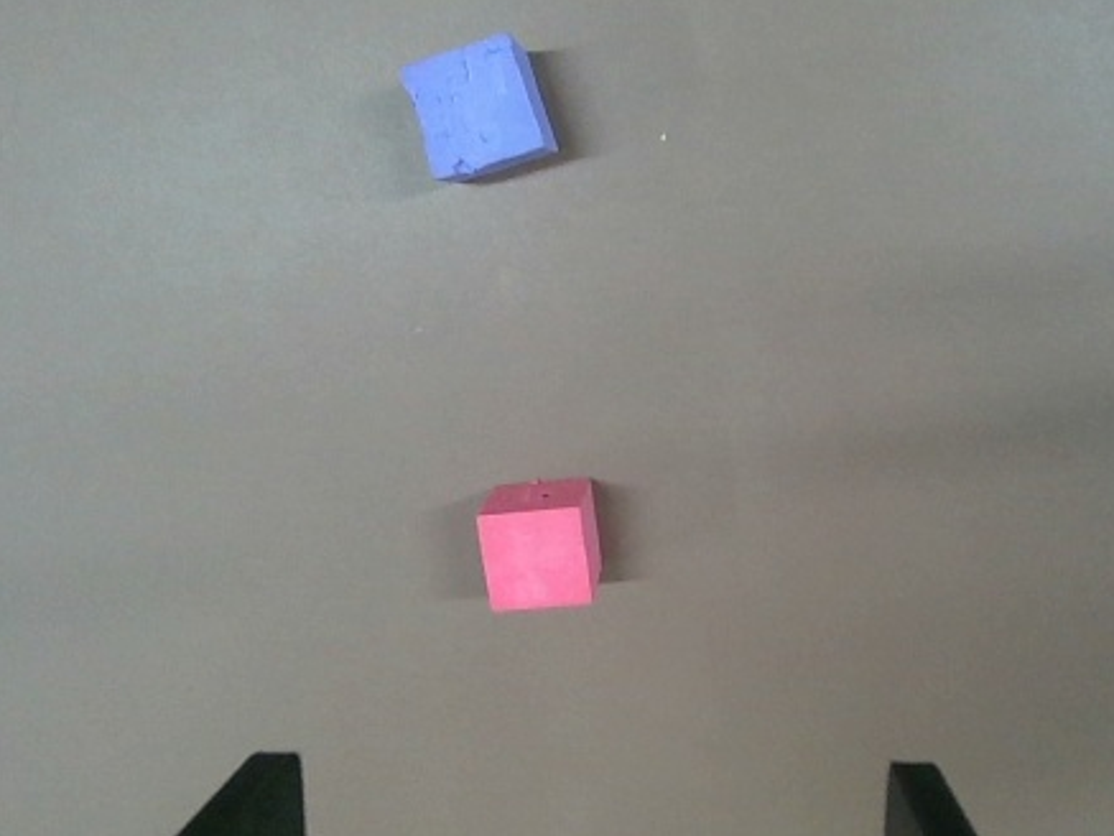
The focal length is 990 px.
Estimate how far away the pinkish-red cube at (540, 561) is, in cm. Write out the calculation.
True size ≈ 7.6 cm
Opposite edges: (534, 481), (545, 608)
Size in the image = sqrt((545 - 534)^2 + (608 - 481)^2) = 127 px
Distance = focal length * true size / size in the image = 990 * 7.6 / 127 = 59.2 cm
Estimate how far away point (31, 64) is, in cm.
56.3
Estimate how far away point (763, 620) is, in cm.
63.1
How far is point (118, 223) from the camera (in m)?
0.583
